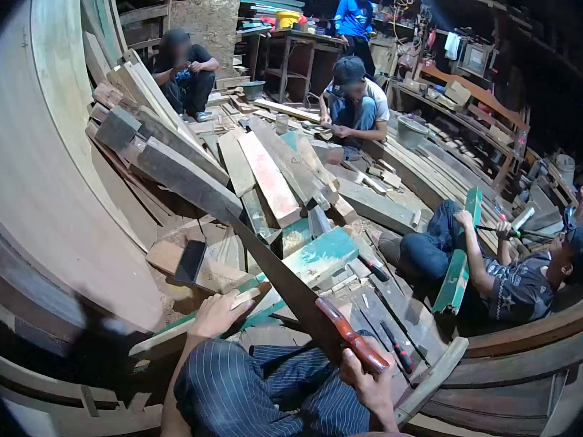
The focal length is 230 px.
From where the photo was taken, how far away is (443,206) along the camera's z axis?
1023 millimetres

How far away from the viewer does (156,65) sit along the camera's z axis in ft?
4.314

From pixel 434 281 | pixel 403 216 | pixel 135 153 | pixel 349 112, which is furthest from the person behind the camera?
pixel 349 112

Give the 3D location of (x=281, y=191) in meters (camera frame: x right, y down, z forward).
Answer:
(-0.039, -0.099, 0.836)

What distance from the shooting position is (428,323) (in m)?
0.733

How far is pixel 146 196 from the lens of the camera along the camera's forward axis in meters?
0.799

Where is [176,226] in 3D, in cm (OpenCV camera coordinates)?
(-51.6, 3.6, 91.6)

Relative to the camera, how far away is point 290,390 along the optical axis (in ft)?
1.541

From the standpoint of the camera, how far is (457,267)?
722 mm

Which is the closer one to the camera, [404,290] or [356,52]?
[404,290]

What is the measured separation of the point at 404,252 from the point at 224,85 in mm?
2302

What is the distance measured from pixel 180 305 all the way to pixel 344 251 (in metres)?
0.601

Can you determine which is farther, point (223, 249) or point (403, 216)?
point (403, 216)

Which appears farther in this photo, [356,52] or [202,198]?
[356,52]

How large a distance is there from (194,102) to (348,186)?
1430 millimetres

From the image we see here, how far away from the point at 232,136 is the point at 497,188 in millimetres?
2586

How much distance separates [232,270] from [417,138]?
1886 mm

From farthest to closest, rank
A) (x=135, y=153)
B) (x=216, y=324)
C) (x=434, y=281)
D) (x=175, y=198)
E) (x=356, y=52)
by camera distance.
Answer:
(x=356, y=52) > (x=175, y=198) > (x=434, y=281) > (x=135, y=153) > (x=216, y=324)

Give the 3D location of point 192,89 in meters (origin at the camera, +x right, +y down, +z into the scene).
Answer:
(-0.819, -1.054, 1.492)

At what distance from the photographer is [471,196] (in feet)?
3.353

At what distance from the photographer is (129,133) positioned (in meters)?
0.536

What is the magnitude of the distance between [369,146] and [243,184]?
1071 mm

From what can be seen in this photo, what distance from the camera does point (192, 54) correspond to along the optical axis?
1196 millimetres
